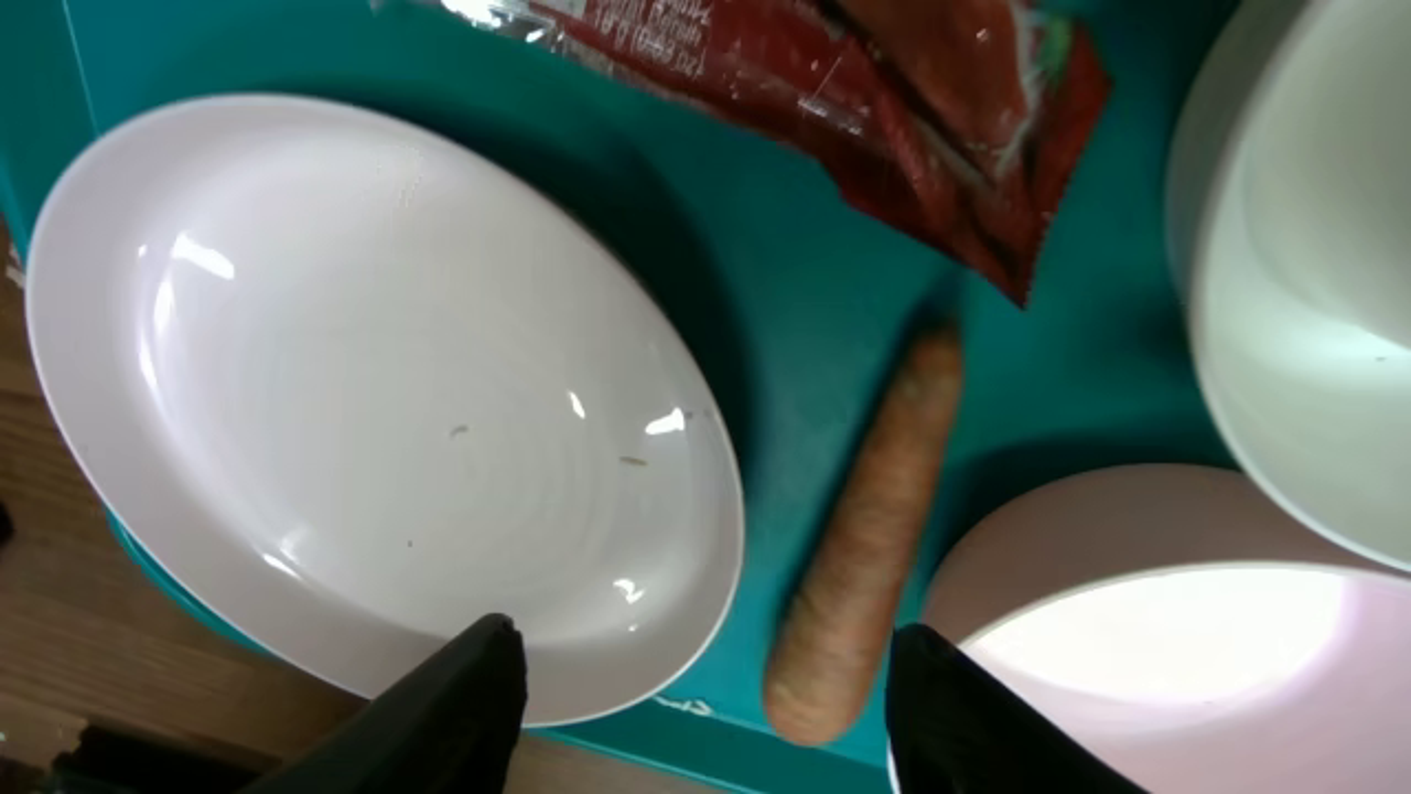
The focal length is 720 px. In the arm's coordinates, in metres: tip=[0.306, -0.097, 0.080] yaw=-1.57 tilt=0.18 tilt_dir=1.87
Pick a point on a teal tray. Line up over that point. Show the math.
Teal tray: at (785, 283)
Going straight down, the gripper lands at: (767, 371)
Offset right in the picture: about 0.003 m
Offset up in the picture: about 0.022 m
Picture right, in the arm's axes = (cos(yaw), sin(yaw)) = (cos(-1.57), sin(-1.57)) = (0.001, -1.000)
Picture up, in the arm's axes = (-sin(yaw), cos(yaw)) = (1.000, 0.001)
Move = offset right * picture right + offset up * picture up = 0.003 * (0.001, -1.000) + 0.022 * (1.000, 0.001) = (0.022, -0.003) m
New position = tip + move = (0.306, -0.097) + (0.022, -0.003) = (0.328, -0.100) m
Length of the move = sqrt(0.022^2 + (-0.003)^2) = 0.022 m
Lined up before moving (within 0.02 m)? 0.022 >= 0.02, so no
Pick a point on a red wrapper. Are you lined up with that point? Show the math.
Red wrapper: at (938, 95)
Going straight down, the gripper lands at: (767, 371)
Offset right in the picture: about 0.027 m
Offset up in the picture: about 0.063 m
Picture right, in the arm's axes = (cos(yaw), sin(yaw)) = (cos(-1.57), sin(-1.57)) = (0.001, -1.000)
Picture up, in the arm's axes = (-sin(yaw), cos(yaw)) = (1.000, 0.001)
Move = offset right * picture right + offset up * picture up = 0.027 * (0.001, -1.000) + 0.063 * (1.000, 0.001) = (0.063, -0.027) m
New position = tip + move = (0.306, -0.097) + (0.063, -0.027) = (0.369, -0.124) m
Length of the move = sqrt(0.063^2 + (-0.027)^2) = 0.069 m
Lined up (within 0.02 m)? 0.069 >= 0.02, so no
